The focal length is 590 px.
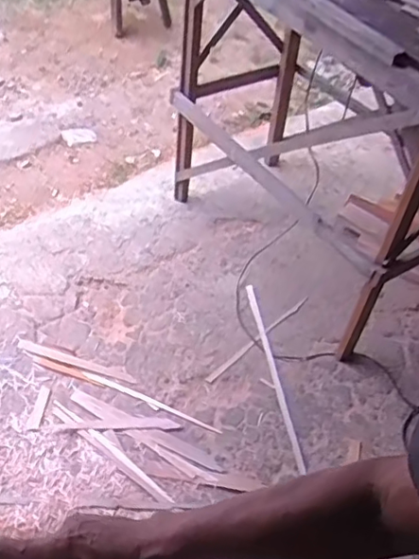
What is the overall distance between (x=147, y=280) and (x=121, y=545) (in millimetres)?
1457

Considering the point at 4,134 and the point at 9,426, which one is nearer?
the point at 9,426

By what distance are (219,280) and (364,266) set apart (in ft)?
1.857

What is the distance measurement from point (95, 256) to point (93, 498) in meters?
0.851

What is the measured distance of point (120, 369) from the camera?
5.520 ft

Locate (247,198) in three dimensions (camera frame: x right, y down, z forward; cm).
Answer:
(12.2, -25.3, 214.2)

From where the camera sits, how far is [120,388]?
5.364ft

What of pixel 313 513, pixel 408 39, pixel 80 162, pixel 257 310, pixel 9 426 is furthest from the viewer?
pixel 80 162

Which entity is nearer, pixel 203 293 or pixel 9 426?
pixel 9 426

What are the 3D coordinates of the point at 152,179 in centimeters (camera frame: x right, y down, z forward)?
(-21.0, -33.1, 222.3)

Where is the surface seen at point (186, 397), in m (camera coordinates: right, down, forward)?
(-0.066, 0.338, 1.637)

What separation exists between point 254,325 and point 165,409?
0.412m

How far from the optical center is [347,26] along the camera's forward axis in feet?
4.553

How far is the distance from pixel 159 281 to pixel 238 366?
401mm

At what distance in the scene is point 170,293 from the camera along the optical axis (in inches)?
74.78

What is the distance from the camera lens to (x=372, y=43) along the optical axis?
1.371 metres

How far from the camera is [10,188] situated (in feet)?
7.536

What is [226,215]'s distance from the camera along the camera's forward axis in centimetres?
212.7

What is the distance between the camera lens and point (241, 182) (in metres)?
2.153

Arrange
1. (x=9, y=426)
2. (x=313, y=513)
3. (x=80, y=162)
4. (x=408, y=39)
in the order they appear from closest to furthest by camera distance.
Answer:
1. (x=313, y=513)
2. (x=408, y=39)
3. (x=9, y=426)
4. (x=80, y=162)

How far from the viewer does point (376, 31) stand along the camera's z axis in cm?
138.9

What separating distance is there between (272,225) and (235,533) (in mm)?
1757
